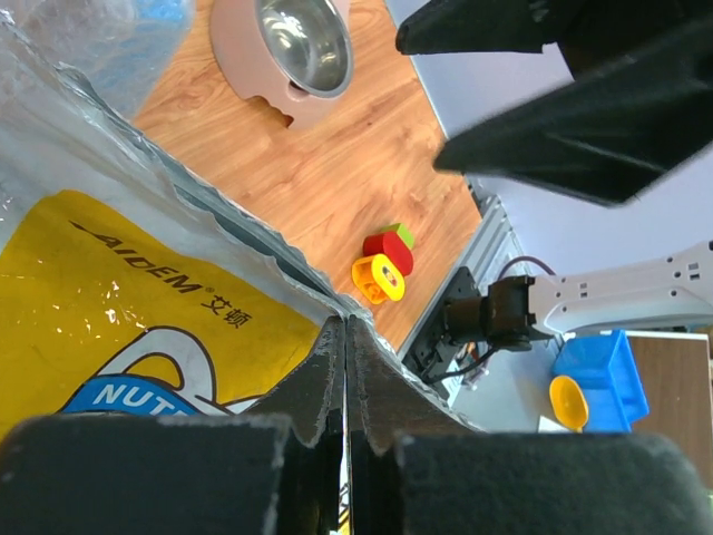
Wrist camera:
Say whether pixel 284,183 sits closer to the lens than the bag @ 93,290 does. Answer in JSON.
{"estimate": false}
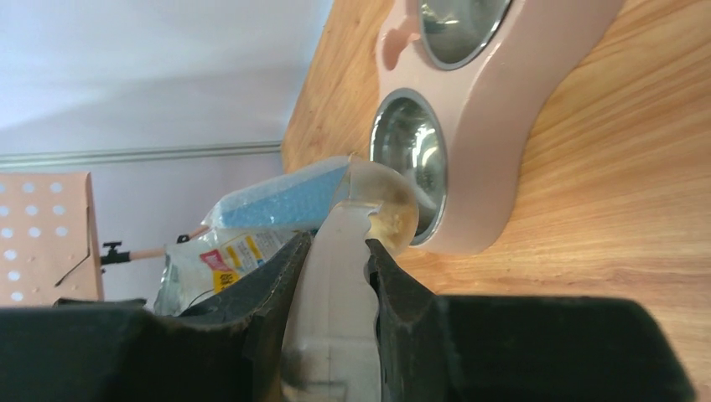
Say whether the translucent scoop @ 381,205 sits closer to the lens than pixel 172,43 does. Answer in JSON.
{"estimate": true}
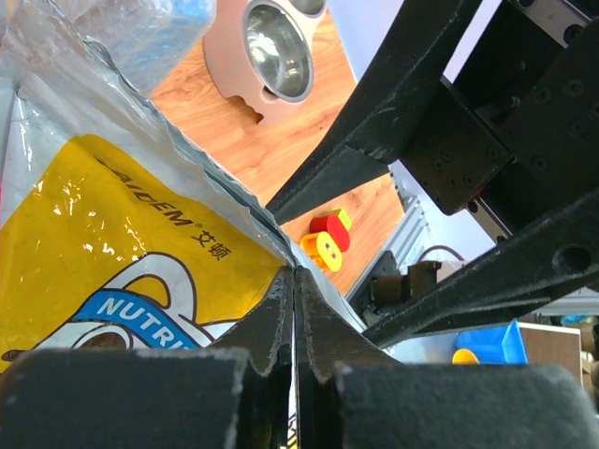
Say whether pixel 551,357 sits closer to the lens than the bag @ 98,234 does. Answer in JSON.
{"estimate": false}
